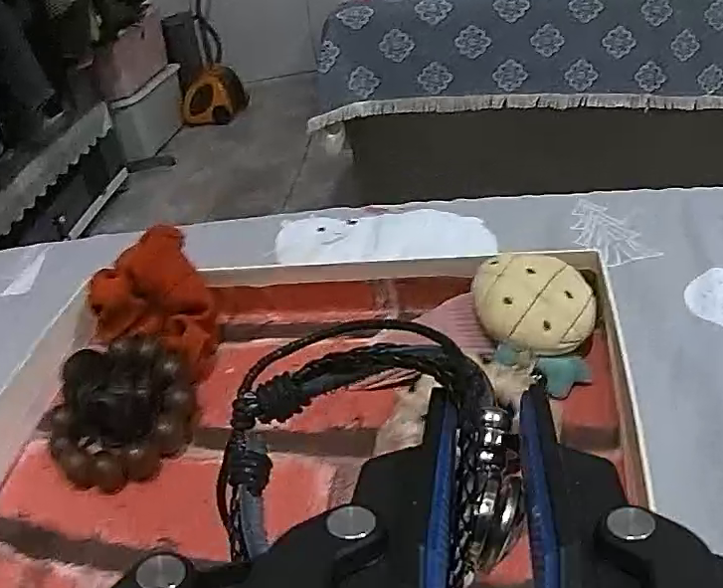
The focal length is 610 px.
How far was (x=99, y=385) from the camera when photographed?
300mm

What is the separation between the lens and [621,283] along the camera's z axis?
33.4cm

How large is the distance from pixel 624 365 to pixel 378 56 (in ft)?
4.279

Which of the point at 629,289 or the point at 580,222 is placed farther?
the point at 580,222

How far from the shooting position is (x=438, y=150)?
1.545 metres

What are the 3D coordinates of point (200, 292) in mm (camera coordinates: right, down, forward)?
(-95, 0, 353)

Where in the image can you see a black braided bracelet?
[352,358]

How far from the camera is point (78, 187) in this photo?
2275 mm

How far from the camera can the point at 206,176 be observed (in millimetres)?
2573

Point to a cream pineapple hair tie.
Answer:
[541, 298]

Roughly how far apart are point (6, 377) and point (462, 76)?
128.1 centimetres

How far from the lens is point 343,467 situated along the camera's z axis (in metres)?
0.275

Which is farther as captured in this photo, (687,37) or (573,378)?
(687,37)

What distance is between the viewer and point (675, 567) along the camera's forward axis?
0.207 ft

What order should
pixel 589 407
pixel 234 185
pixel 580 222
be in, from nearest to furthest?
pixel 589 407, pixel 580 222, pixel 234 185

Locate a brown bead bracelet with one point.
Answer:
(118, 414)

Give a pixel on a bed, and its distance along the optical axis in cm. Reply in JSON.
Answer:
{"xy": [581, 40], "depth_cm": 132.0}

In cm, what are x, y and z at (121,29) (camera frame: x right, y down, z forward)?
(-108.3, -109.9, 234.8)

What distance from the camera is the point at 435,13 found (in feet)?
4.370

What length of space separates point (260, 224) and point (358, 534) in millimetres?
419

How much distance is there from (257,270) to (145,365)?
0.090 m
